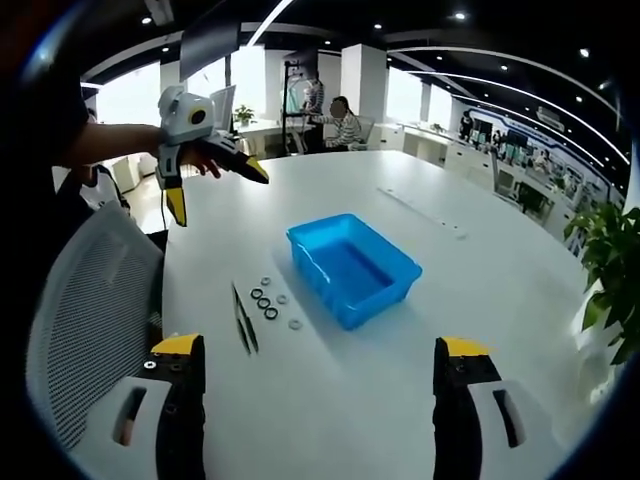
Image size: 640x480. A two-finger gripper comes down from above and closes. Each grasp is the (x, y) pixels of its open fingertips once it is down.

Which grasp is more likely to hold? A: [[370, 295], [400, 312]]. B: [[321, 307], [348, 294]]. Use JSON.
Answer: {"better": "A", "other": "off_balance"}

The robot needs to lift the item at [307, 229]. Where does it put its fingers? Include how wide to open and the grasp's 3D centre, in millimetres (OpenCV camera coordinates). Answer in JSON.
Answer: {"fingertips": [[367, 291], [406, 315]], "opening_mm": 58, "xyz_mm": [78, 72, 240]}

